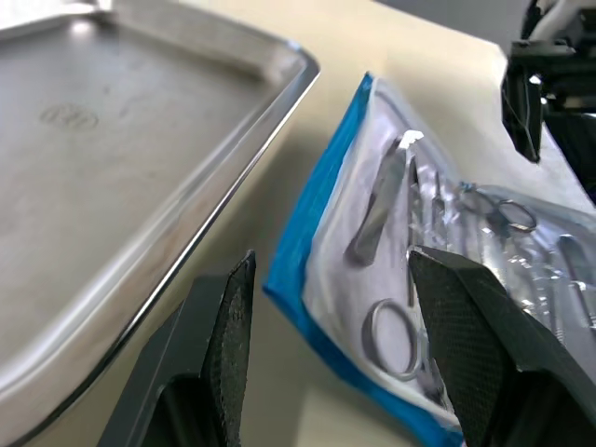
<question>So how far away from us is the spot at [307, 392] in this picture? Round it.</question>
<answer>I'd say 11 centimeters.</answer>
<question>So how far away from us is the spot at [230, 307] in this picture? Round it.</question>
<answer>I'd say 7 centimeters.</answer>
<question>So how far away from us is the spot at [276, 41] in this picture? Round it.</question>
<answer>I'd say 26 centimeters.</answer>
<question>So how far away from us is the spot at [289, 309] in this picture? Round it.</question>
<answer>I'd say 9 centimeters.</answer>
<question>So how far away from us is the spot at [129, 251] in this picture? Round it.</question>
<answer>I'd say 14 centimeters.</answer>
<question>So how far away from us is the spot at [264, 87] in this picture? Round it.</question>
<answer>I'd say 27 centimeters.</answer>
<question>Estimate depth: the spot at [216, 79]. Round it.</question>
<answer>Its depth is about 26 centimeters.</answer>
